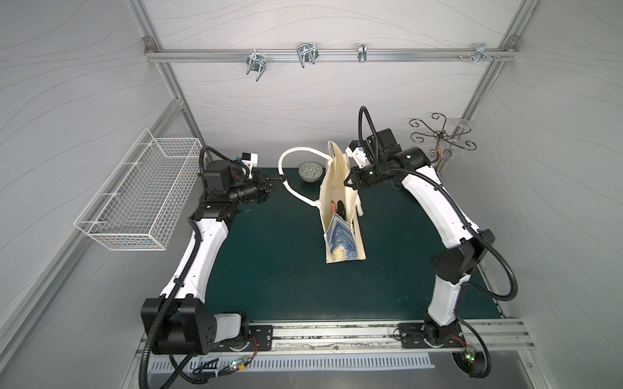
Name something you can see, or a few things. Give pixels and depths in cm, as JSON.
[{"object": "aluminium base rail", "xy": [492, 334], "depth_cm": 77.2}, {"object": "copper jewelry stand black base", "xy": [442, 134], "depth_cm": 91.2}]
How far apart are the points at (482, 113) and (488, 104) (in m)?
0.041
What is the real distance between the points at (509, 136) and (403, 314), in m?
0.718
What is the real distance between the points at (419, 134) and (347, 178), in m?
0.374
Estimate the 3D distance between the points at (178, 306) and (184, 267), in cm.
6.6
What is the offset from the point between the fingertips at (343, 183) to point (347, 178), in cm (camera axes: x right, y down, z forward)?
0.9, -1.7, -3.1
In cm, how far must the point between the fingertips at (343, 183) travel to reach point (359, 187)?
11.2
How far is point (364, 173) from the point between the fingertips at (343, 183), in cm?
12.2
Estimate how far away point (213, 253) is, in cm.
50.2
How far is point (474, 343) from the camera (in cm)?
75.4
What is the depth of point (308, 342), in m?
0.744
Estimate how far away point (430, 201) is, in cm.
50.7
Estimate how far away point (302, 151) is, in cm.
75.7
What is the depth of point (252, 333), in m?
0.756
